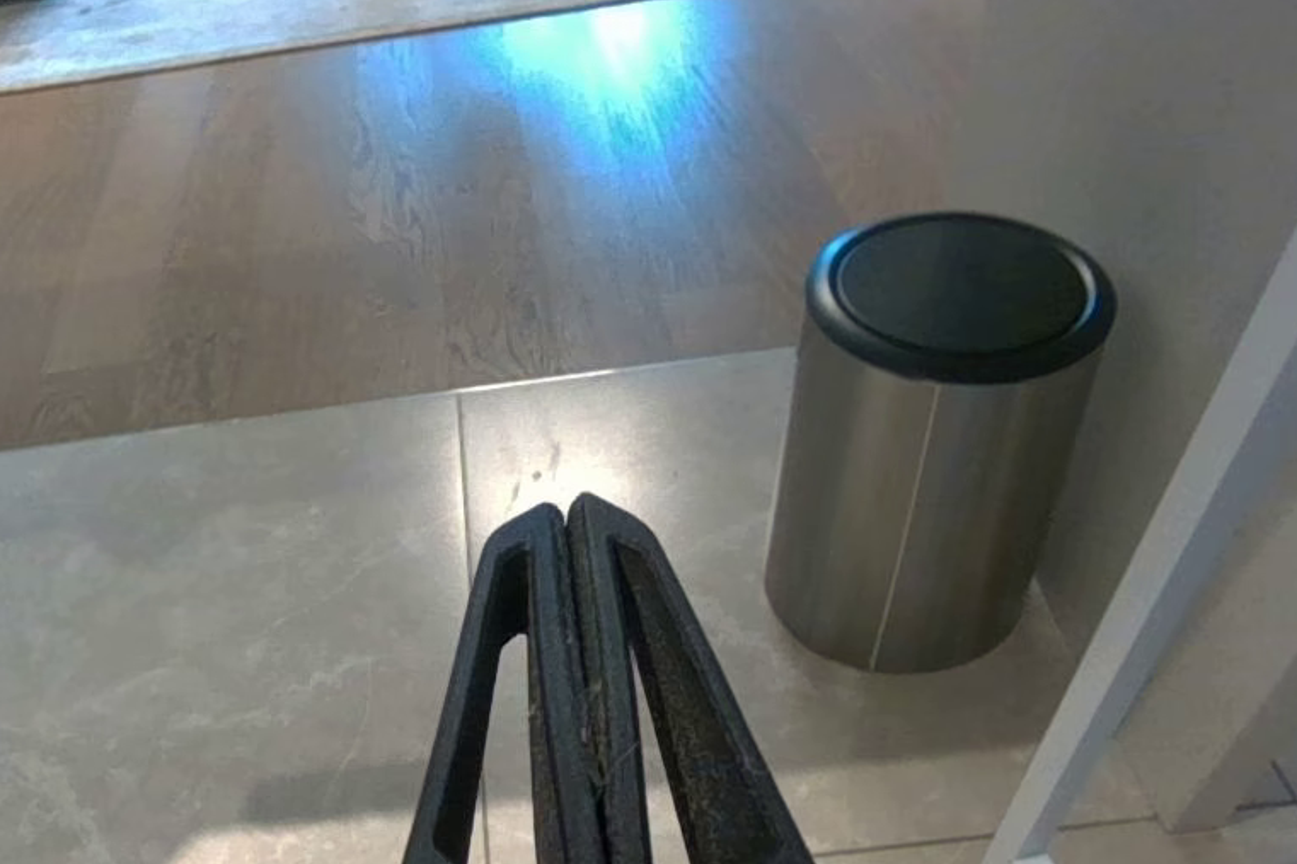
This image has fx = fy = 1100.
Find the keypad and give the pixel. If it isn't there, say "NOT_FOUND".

NOT_FOUND

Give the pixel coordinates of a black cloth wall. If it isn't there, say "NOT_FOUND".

NOT_FOUND

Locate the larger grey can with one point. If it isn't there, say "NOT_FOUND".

(943, 440)

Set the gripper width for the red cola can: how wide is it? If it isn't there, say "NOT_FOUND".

NOT_FOUND

